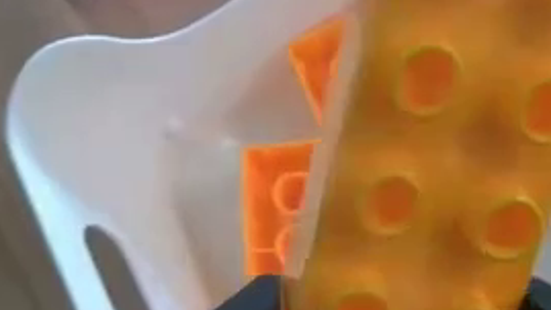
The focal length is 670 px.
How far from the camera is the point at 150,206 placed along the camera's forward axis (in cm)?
22.7

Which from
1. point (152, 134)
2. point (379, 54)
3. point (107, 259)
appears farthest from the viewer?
point (107, 259)

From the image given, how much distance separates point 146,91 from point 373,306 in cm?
13.2

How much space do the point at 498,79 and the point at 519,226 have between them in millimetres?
20

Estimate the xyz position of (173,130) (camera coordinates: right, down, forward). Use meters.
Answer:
(-0.034, -0.008, 0.230)

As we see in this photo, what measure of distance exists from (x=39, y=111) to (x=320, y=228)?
0.11 meters

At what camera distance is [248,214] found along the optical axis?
206 mm

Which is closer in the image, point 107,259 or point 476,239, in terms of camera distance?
point 476,239

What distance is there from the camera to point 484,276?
8.7 centimetres

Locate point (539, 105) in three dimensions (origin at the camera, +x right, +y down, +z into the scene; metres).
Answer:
(0.033, -0.006, 0.081)

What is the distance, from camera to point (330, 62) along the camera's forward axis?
8.39 inches

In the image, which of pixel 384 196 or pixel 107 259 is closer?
pixel 384 196

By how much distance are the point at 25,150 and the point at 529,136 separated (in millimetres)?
126

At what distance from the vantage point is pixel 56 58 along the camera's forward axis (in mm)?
175

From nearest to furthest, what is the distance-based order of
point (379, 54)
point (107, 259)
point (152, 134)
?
point (379, 54)
point (152, 134)
point (107, 259)

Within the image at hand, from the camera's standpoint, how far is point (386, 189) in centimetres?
8.5

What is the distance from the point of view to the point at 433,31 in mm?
80

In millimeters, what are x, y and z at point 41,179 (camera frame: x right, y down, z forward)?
(-56, 6, 167)

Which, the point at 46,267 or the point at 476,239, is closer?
the point at 476,239

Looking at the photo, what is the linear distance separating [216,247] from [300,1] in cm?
8.8

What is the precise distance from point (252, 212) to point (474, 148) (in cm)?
12.8

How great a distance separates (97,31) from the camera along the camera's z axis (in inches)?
10.88

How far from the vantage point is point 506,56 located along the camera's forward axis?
0.08m
